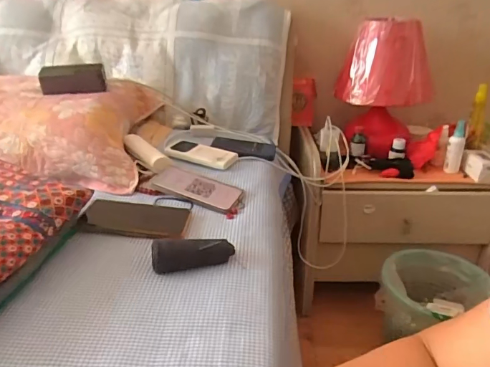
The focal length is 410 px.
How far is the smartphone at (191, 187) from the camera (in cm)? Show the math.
Opposite edges: (155, 175), (237, 202)
Real span across the line of sight ≈ 15.6 cm
Span in pixels = sqrt((237 - 155)^2 + (202 - 175)^2) = 86 px
Distance from the camera = focal length * real span / span in pixels = 410 * 15.6 / 86 = 74.4 cm
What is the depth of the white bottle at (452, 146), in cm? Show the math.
Opposite edges: (461, 119), (450, 173)
Real span across the line of sight ≈ 14.1 cm
Span in pixels = sqrt((461 - 450)^2 + (173 - 119)^2) = 55 px
Distance from the camera = focal length * real span / span in pixels = 410 * 14.1 / 55 = 105.1 cm
